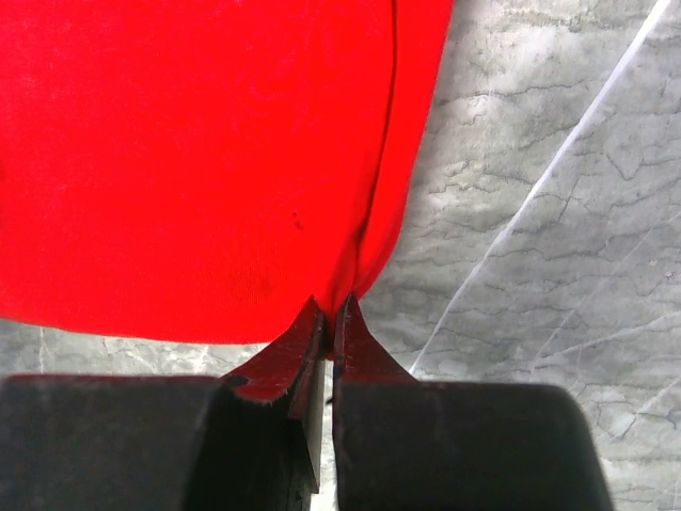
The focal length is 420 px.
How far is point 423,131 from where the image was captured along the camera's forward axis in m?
0.12

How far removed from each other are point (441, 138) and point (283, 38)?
0.05 m

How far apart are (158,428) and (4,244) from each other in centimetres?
18.5

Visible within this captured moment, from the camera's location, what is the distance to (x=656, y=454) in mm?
146

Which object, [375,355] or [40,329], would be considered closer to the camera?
[375,355]

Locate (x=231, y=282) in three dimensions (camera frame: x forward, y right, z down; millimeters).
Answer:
(154, -40, 10)

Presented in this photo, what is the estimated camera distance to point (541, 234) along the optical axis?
127mm

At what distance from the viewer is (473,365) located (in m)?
0.15

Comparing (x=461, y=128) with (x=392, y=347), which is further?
(x=392, y=347)

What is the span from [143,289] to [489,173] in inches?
5.23

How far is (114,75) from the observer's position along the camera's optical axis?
0.13 meters

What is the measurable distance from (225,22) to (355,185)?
0.193ft

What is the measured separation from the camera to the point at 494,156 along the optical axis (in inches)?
4.81

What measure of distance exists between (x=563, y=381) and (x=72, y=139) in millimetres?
190

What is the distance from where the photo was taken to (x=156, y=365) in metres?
0.19

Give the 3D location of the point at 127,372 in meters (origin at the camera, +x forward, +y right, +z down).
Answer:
(0.194, -0.098, 0.054)

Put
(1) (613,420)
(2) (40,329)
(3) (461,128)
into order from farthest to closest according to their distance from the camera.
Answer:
1. (2) (40,329)
2. (1) (613,420)
3. (3) (461,128)

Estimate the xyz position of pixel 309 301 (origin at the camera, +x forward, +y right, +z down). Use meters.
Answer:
(0.135, -0.010, 0.015)

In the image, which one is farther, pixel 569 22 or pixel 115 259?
pixel 115 259

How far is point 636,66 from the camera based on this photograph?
0.11 metres

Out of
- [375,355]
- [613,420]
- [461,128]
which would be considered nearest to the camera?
[375,355]

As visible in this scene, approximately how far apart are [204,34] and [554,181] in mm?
110

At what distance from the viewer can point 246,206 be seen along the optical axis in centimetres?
14.0
